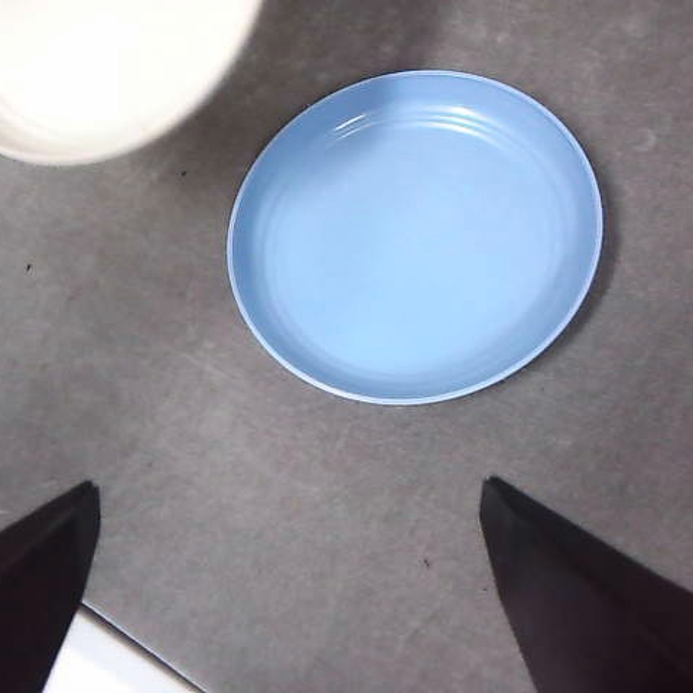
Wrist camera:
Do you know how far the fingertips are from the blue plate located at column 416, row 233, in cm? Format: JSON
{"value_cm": 27.5}

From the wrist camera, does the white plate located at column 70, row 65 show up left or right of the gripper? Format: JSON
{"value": "left"}

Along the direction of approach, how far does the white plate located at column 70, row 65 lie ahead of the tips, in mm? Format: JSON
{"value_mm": 313}

